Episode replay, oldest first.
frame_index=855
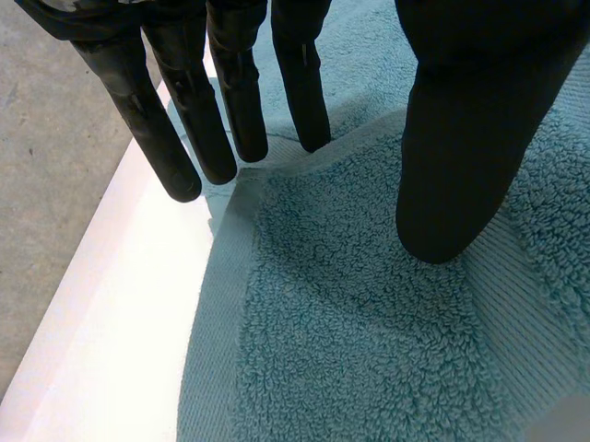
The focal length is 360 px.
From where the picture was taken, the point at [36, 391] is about 39.4 cm away.
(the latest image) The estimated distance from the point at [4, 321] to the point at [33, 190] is 17.5 cm.
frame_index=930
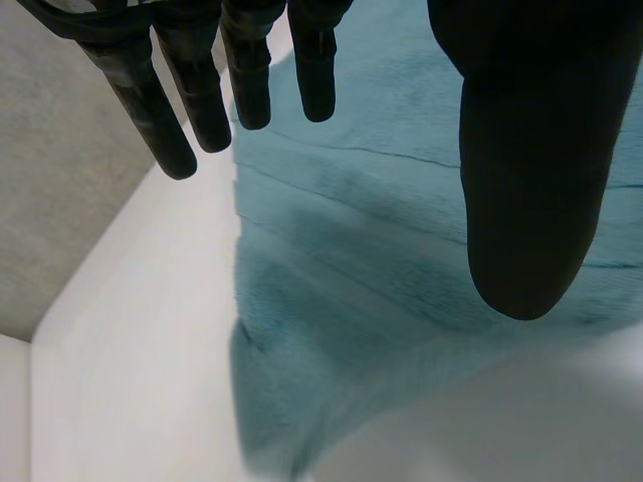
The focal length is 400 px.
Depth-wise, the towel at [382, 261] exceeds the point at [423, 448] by 6.1 cm.
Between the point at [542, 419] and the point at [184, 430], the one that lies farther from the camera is the point at [184, 430].
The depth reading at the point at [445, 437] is 15.6 cm.
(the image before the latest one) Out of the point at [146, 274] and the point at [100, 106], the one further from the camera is the point at [100, 106].
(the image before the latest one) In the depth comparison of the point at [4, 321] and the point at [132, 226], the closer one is the point at [132, 226].
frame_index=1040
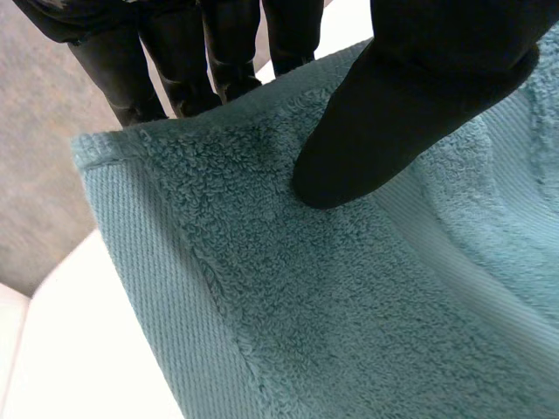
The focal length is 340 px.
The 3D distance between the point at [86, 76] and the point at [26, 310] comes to 39.1 cm.
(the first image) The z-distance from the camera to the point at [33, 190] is 46.8 cm.
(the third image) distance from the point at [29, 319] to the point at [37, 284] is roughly 10.3 cm
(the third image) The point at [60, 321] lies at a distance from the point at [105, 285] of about 8.1 cm.
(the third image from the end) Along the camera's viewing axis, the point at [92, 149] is 50.6 cm out.
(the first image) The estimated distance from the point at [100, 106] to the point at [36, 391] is 36.9 cm.
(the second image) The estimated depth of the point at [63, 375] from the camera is 45.0 cm.
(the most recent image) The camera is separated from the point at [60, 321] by 43.9 cm.
